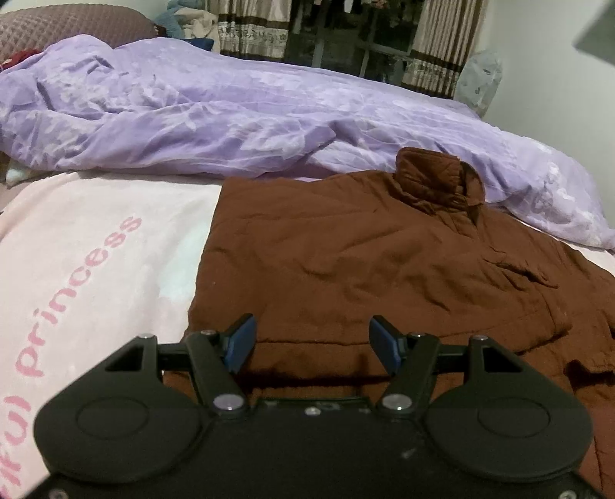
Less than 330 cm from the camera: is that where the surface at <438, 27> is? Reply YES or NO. YES
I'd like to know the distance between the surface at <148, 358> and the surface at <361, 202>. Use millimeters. about 297 mm
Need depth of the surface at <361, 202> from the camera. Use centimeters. about 33.5 cm
